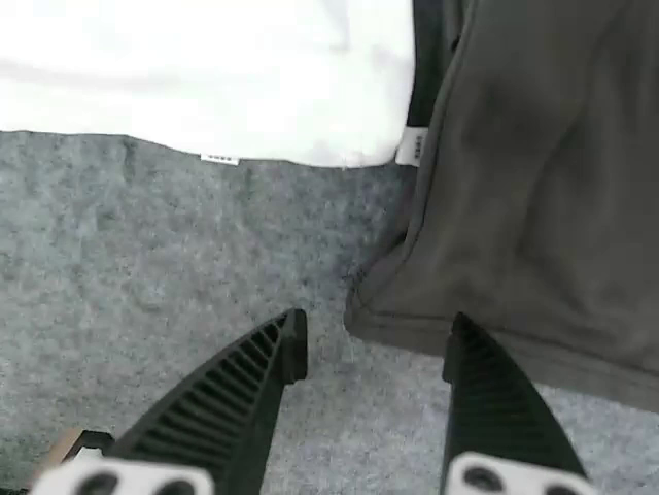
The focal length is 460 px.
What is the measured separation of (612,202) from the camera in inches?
6.70

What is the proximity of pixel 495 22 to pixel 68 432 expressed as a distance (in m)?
0.271

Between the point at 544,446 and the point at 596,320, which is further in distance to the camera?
the point at 596,320

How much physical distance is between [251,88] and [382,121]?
49 millimetres

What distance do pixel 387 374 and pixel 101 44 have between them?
182 millimetres

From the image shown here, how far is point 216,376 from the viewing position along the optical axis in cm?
10.2

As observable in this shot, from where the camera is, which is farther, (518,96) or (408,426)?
(408,426)

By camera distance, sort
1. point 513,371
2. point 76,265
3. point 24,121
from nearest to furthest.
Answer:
point 513,371 < point 24,121 < point 76,265

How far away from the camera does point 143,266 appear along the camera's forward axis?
0.664 ft

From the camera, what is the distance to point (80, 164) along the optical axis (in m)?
0.184

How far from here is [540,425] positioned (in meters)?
0.087

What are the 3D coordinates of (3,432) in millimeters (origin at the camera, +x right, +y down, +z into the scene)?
(-178, 98, 244)

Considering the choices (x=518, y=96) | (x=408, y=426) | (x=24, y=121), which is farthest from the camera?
(x=408, y=426)

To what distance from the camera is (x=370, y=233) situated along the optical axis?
0.195m

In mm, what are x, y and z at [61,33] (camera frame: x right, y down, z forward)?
(-96, -74, 160)

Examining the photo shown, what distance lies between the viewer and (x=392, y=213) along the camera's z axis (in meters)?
0.191

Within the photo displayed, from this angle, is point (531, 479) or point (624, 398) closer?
point (531, 479)

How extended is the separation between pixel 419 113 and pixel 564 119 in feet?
0.161

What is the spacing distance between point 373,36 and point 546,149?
2.78 inches

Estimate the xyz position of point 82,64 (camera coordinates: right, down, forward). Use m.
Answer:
(-0.091, -0.065, 0.164)

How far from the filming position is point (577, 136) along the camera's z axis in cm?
16.0

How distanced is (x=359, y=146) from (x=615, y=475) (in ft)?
0.766

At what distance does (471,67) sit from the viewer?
0.456 ft
